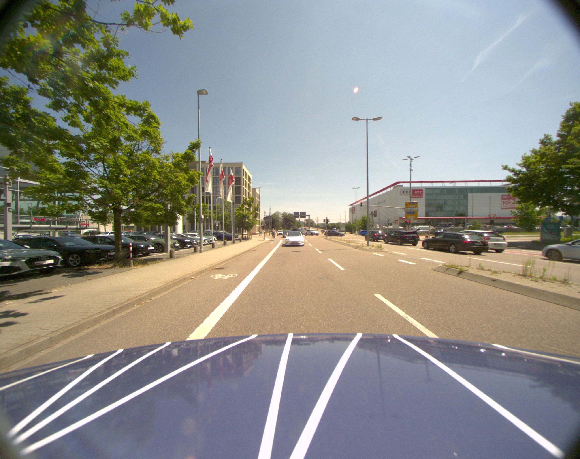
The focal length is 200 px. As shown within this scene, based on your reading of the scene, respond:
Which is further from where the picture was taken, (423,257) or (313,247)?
(313,247)

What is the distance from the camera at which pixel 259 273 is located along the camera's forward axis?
813 cm

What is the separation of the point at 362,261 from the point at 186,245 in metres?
14.3

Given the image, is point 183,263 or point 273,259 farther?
point 273,259

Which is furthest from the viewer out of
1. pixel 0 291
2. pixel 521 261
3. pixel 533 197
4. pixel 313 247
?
pixel 533 197

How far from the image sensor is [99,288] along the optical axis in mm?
5691

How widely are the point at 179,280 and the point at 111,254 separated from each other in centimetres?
606

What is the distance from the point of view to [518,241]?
26.1 meters

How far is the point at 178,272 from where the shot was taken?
7.89m

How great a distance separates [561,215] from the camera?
2222cm

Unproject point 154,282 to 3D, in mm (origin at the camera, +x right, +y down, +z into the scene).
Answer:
(-4328, 1585, 6436)

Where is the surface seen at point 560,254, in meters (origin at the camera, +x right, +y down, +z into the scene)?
(14.34, 1.22, 10.85)

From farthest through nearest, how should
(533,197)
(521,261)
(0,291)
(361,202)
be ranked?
(361,202) > (533,197) > (521,261) > (0,291)

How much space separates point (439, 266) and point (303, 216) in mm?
52404

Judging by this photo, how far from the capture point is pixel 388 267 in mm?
8625

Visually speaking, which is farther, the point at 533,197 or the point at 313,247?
the point at 533,197

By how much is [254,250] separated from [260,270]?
8481mm

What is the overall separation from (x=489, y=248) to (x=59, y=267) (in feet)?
78.8

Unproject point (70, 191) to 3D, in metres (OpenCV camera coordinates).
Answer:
(-7.68, -1.41, 7.08)

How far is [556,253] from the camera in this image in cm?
1101

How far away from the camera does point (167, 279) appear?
264 inches

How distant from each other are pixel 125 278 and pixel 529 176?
35.9m

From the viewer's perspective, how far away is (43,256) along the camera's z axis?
7.29 metres
